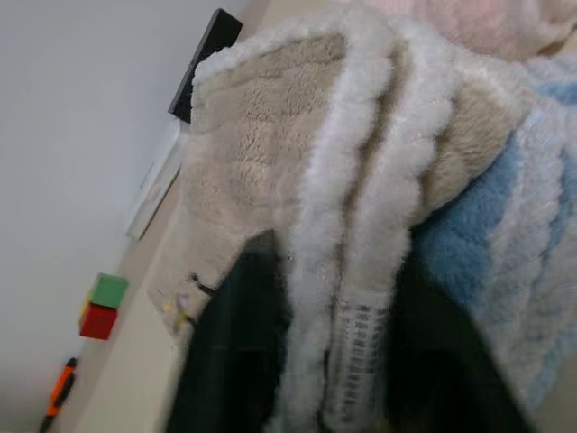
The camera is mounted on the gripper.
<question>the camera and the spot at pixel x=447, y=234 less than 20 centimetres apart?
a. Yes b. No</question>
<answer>a</answer>
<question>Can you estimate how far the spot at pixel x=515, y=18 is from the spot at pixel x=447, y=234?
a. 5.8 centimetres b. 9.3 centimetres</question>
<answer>b</answer>
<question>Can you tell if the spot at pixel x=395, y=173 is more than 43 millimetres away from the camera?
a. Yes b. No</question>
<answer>a</answer>
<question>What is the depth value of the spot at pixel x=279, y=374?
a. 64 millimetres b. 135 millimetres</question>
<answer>a</answer>
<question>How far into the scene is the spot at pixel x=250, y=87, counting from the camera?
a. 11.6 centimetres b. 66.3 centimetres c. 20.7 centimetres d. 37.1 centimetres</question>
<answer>a</answer>
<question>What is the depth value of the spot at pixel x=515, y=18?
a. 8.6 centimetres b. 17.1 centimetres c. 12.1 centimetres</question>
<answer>c</answer>
